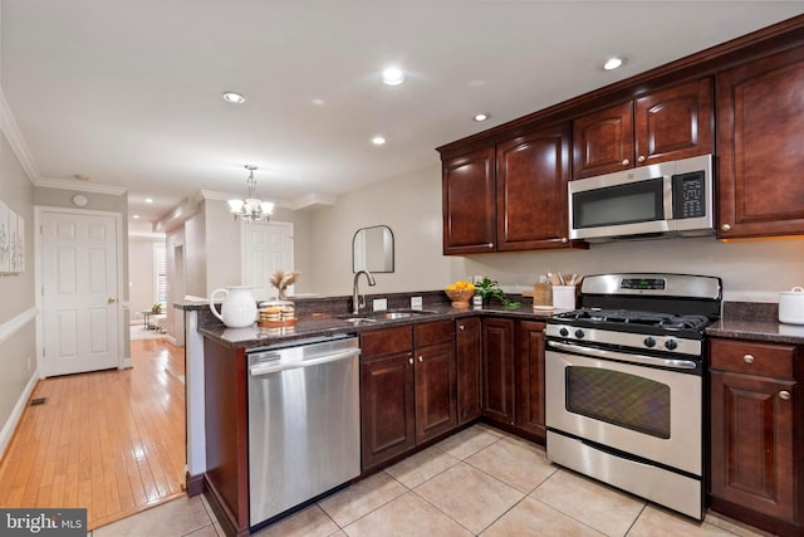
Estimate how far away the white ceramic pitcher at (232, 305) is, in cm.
206.6
